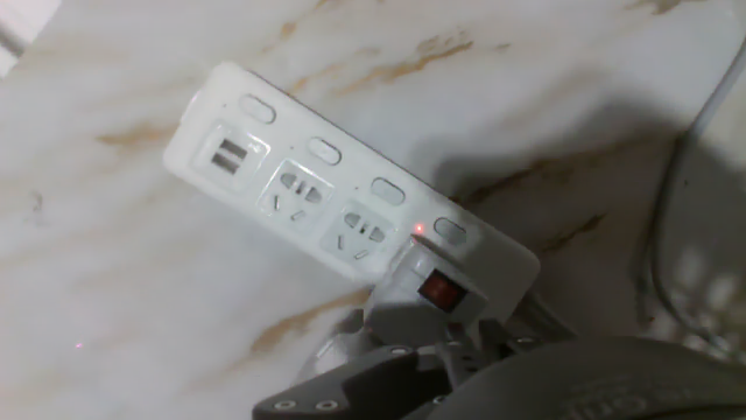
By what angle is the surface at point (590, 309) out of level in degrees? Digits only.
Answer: 0
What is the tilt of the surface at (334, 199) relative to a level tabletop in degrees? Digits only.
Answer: 2
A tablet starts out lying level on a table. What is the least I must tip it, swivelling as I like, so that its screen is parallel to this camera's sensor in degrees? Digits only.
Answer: 6
